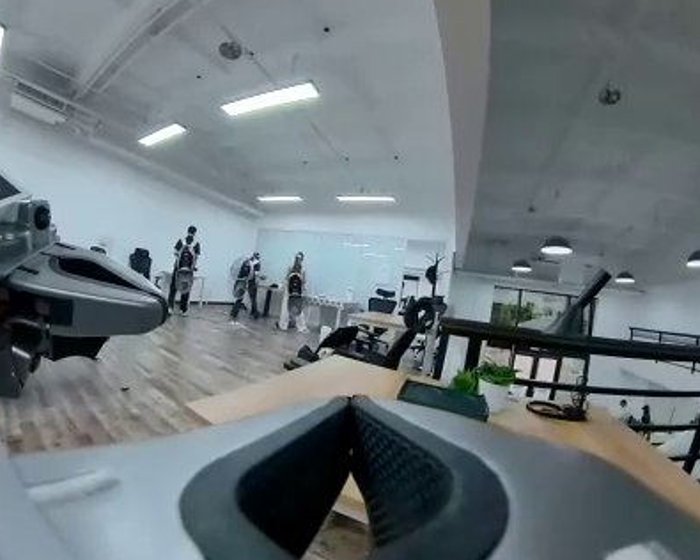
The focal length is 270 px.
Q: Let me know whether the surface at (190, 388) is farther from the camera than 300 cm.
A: No
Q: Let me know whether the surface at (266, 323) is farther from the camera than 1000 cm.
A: No
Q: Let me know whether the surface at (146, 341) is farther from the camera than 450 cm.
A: No
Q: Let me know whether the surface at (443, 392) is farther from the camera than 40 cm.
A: Yes
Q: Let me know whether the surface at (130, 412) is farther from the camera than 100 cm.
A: Yes
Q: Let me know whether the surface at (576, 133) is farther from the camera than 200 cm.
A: Yes
